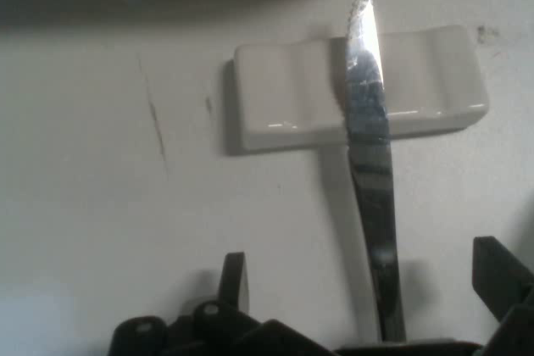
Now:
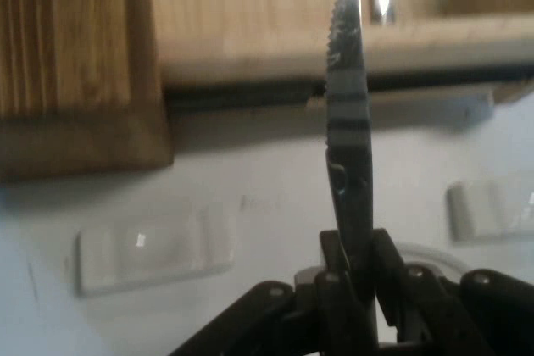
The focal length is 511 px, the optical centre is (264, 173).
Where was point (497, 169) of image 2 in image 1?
out of view
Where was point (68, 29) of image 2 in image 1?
out of view
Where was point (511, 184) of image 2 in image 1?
out of view
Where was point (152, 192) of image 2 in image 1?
[339, 7]
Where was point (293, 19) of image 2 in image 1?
out of view
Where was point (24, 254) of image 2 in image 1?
[147, 85]
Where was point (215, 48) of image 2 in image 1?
out of view
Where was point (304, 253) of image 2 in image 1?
out of view
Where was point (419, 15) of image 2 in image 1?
out of view
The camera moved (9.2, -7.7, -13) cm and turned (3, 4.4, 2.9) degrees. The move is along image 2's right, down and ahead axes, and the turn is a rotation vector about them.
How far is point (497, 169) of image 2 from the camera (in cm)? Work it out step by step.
In image 1: out of view, so can't triangulate
Depth ≈ 40.7 cm
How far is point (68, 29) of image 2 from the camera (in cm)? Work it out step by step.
In image 1: out of view, so can't triangulate
Depth ≈ 24.8 cm
